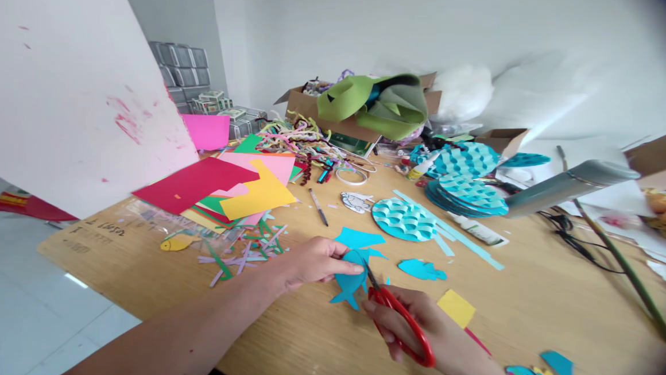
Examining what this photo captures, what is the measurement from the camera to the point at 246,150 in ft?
1.566

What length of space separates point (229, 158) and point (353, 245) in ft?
1.354

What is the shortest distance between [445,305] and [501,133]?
0.833 m

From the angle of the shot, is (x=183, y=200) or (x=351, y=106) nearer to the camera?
(x=183, y=200)

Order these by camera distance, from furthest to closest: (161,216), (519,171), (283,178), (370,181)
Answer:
(519,171)
(370,181)
(283,178)
(161,216)

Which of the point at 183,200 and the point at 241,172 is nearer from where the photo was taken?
the point at 183,200

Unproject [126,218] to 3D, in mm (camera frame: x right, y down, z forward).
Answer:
(-370, 73, 250)

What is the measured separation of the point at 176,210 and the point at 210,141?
1.270 feet

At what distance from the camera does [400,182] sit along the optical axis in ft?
1.906

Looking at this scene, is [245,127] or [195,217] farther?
[245,127]

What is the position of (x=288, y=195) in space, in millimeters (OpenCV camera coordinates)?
(-101, 23, 392)

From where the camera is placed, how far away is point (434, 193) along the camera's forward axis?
54.2 centimetres

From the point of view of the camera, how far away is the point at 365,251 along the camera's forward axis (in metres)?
0.251

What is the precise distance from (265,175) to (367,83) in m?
0.341

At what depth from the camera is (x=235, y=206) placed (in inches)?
12.83

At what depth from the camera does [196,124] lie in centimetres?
53.5

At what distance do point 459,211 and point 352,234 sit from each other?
11.86 inches

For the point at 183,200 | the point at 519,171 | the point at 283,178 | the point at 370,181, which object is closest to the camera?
the point at 183,200

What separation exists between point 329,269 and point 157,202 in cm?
35.7

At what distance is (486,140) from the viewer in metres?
0.831

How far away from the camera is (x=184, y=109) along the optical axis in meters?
0.576

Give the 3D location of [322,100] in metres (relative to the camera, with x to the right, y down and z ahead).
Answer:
(-0.029, -0.277, 0.450)

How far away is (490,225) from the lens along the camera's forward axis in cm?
53.8
